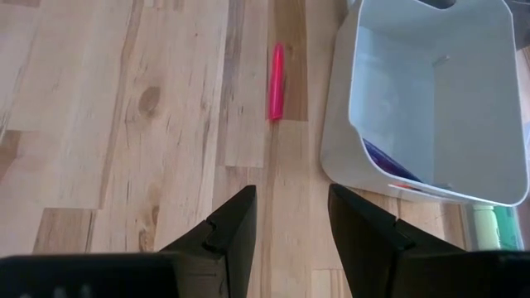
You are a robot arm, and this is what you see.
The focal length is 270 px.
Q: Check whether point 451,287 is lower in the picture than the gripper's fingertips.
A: Yes.
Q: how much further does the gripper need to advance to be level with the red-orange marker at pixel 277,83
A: Measured along the approach axis, the fingertips are short of the red-orange marker at pixel 277,83 by 18.2 cm.
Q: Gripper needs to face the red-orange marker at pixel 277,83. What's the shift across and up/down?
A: Getting the TCP in line with the red-orange marker at pixel 277,83 takes 0.4 cm to the left and 2.3 cm up.
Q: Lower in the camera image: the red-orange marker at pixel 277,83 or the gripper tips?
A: In the camera image, the gripper tips appear lower than the red-orange marker at pixel 277,83.
